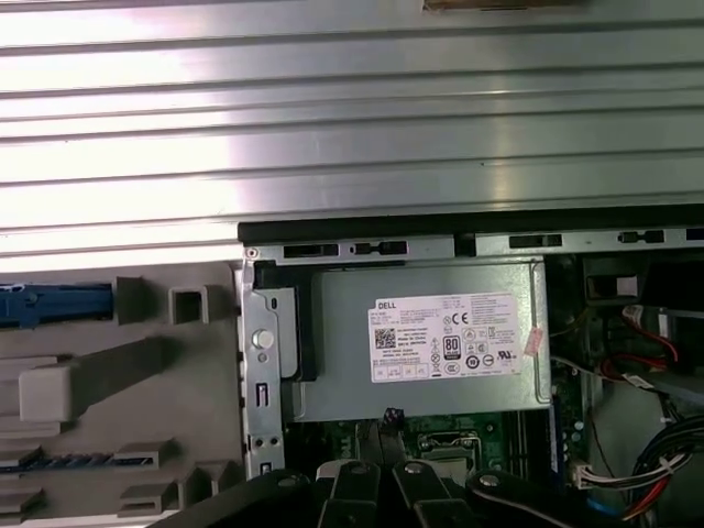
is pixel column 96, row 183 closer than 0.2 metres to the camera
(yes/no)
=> no
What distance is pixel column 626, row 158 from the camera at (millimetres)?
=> 388 millimetres
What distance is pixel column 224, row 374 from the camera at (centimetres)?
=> 37.0 centimetres
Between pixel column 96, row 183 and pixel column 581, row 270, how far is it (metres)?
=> 0.384 metres
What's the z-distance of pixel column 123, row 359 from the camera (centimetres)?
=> 30.5 centimetres
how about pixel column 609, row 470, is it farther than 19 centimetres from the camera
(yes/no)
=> yes
